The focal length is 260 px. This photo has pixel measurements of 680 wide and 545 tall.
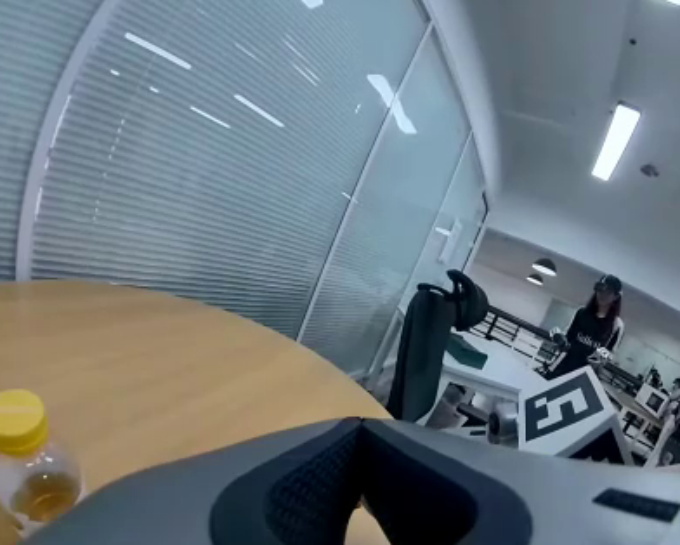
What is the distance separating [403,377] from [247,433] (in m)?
0.402

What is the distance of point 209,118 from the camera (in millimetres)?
673

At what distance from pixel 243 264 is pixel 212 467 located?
3.150 ft

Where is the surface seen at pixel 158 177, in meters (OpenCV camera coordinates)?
(-0.501, -0.265, 0.640)

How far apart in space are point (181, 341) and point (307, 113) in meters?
0.855

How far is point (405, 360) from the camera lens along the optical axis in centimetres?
61.0

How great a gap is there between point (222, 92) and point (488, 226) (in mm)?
3988

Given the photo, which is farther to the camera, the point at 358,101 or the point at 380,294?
the point at 380,294

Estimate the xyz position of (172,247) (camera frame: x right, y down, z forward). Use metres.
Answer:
(-0.513, -0.082, 0.741)

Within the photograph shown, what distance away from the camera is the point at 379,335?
7.080 ft

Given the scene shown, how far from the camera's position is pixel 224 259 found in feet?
2.940

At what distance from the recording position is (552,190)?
320.3 centimetres

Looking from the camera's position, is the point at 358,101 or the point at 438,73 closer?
the point at 358,101

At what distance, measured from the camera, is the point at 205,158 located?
716 millimetres

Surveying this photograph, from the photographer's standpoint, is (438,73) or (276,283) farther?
(438,73)

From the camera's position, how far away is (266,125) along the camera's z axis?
0.811 metres

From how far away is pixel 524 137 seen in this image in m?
2.940

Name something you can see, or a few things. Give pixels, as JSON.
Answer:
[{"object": "small yellow-capped bottle", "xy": [26, 467]}]
